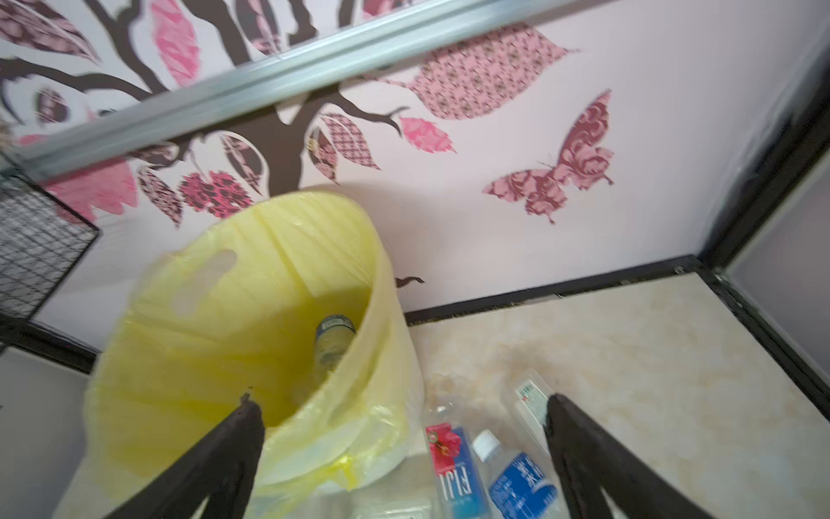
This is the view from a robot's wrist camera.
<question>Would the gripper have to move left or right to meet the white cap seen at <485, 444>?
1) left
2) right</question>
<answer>2</answer>
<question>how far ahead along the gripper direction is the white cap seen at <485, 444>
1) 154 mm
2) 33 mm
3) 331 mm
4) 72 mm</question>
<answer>1</answer>
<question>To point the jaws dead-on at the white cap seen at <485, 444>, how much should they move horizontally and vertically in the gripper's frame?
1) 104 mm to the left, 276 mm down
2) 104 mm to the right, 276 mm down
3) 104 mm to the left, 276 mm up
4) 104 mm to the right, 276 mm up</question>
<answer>2</answer>
